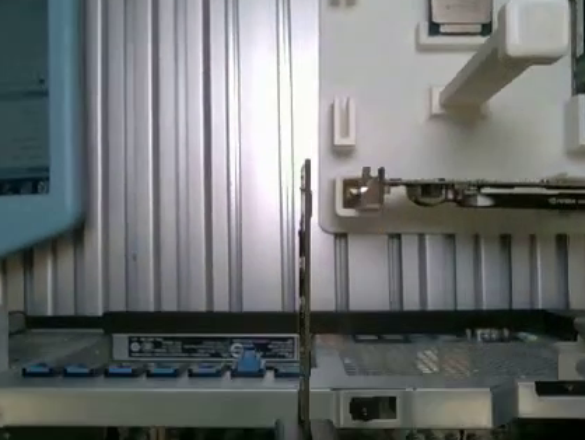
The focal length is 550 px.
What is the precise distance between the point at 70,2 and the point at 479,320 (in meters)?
0.365

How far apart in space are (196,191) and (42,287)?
139 millimetres

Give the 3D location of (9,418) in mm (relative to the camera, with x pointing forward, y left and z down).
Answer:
(237, 127, 89)

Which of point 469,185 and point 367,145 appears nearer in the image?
point 469,185

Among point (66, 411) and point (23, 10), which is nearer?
point (66, 411)

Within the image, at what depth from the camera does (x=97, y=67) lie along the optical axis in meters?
0.420

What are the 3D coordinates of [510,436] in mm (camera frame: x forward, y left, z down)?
(381, -149, 149)

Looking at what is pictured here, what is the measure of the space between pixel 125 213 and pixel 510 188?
0.268m

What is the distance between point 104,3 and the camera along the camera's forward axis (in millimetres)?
426

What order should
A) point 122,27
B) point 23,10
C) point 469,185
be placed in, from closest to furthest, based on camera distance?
1. point 469,185
2. point 23,10
3. point 122,27

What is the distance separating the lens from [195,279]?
408 millimetres

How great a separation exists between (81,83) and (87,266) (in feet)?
0.445

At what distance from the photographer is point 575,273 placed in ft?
1.339

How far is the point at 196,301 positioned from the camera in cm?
40.7

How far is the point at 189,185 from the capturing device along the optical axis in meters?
0.413

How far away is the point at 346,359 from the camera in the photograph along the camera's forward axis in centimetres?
30.0

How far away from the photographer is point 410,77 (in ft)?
1.334
